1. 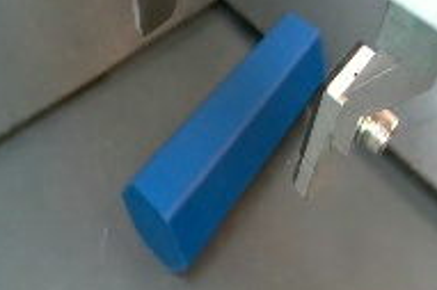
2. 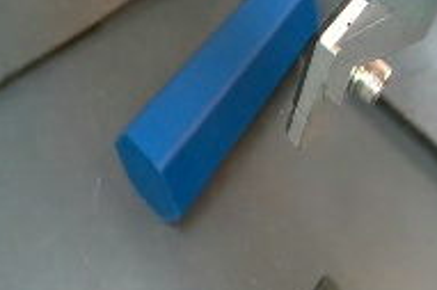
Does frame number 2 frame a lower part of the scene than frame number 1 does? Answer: yes
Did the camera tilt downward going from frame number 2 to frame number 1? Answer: no
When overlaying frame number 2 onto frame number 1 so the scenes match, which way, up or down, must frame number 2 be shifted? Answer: down
